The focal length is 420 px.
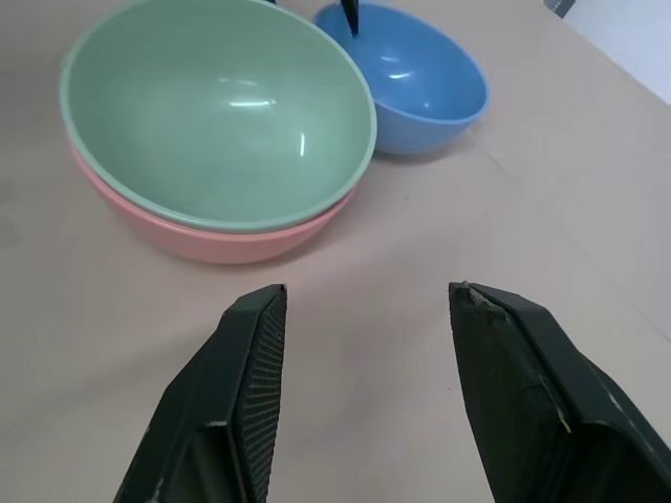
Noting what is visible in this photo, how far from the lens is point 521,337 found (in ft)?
0.22

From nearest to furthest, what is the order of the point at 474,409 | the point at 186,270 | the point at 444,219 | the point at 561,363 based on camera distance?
the point at 561,363
the point at 474,409
the point at 186,270
the point at 444,219

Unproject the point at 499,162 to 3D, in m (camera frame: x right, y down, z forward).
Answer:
(0.148, -0.077, 0.360)

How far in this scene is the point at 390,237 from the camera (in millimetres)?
268

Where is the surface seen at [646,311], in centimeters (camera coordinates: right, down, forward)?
(24.8, 4.8, 32.1)

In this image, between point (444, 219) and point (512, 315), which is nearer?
point (512, 315)

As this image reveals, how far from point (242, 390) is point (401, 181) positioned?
10.14 inches

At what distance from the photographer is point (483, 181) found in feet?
1.11

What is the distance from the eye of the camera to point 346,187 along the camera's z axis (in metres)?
0.19

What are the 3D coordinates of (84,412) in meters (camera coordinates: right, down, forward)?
(-0.101, 0.066, 0.168)

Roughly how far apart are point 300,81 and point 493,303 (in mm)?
214

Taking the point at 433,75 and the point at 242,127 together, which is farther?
the point at 433,75

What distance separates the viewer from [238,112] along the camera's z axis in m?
0.26

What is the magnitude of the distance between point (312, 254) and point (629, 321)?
0.25m

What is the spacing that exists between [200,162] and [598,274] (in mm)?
308

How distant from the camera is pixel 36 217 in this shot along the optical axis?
20.3 centimetres

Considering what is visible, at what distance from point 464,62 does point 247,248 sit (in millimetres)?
255

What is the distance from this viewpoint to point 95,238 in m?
0.21

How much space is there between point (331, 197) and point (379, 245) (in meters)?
0.08

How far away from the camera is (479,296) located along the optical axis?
8.3cm

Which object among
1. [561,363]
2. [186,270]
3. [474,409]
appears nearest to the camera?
[561,363]

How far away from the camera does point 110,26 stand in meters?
0.19

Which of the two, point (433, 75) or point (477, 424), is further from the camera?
point (433, 75)
